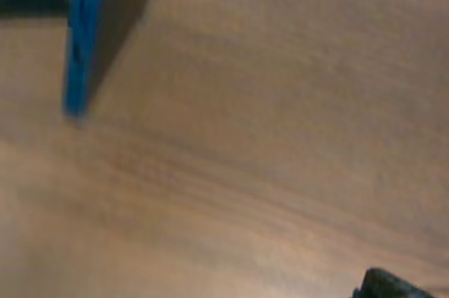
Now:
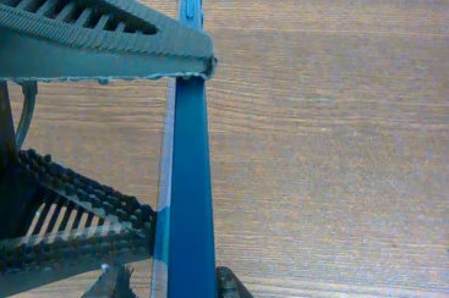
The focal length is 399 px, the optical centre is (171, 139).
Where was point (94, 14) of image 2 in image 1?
moved
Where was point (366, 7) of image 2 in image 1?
out of view
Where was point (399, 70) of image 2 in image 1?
[388, 27]
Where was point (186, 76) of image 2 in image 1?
moved
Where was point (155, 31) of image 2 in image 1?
moved
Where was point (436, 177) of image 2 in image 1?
[386, 126]
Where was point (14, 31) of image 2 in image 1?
moved
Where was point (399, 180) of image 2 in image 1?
[354, 119]
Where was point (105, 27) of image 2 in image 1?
out of view
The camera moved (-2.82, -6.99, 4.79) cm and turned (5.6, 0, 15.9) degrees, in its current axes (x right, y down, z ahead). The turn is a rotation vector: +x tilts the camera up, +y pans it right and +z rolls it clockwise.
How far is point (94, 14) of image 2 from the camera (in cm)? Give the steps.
Match in image 1: it moved, so can't triangulate
Estimated depth ~ 10.0 cm
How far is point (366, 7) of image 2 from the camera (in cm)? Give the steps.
Match in image 1: out of view, so can't triangulate
Estimated depth ~ 40.6 cm
